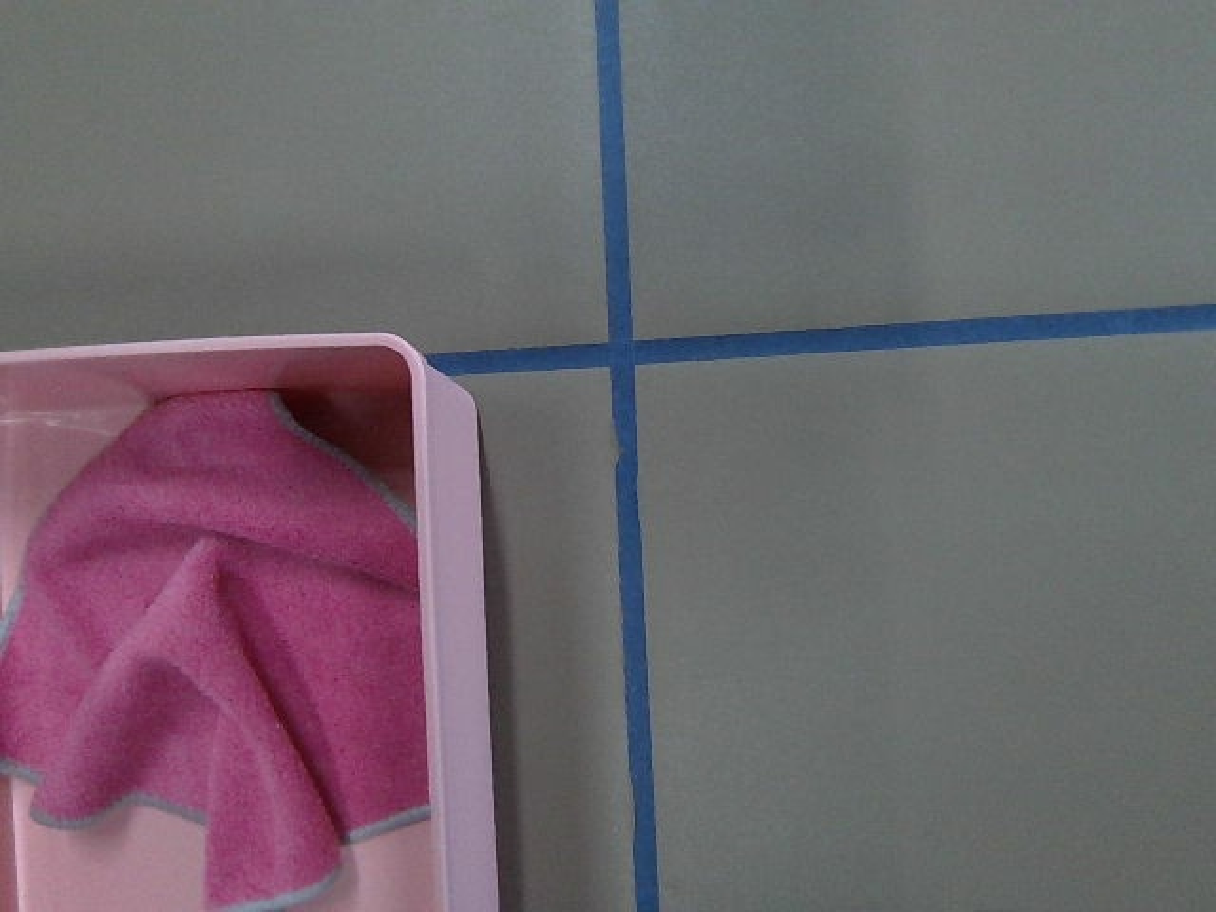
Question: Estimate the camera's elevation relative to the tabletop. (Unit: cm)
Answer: The camera is 37.5cm above the tabletop.

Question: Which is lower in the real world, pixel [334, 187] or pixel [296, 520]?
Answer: Of pixel [334, 187] and pixel [296, 520], pixel [334, 187] is lower.

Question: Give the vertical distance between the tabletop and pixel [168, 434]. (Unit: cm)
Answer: Pixel [168, 434] is 2.1cm above the tabletop.

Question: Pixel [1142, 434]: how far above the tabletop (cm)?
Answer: Pixel [1142, 434] is 0.0cm above the tabletop.

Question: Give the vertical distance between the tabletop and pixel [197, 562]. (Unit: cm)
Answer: Measured up from the tabletop, pixel [197, 562] is at 2.5cm.

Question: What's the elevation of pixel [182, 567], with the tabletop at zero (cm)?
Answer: Relative to the tabletop, the height of pixel [182, 567] is 2.6cm.

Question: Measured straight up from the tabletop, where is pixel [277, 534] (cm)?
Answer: Measured up from the tabletop, pixel [277, 534] is at 2.6cm.

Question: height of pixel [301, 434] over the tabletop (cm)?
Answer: Pixel [301, 434] is 2.2cm above the tabletop.

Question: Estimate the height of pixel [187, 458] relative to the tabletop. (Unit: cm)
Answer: Pixel [187, 458] is 2.0cm above the tabletop.

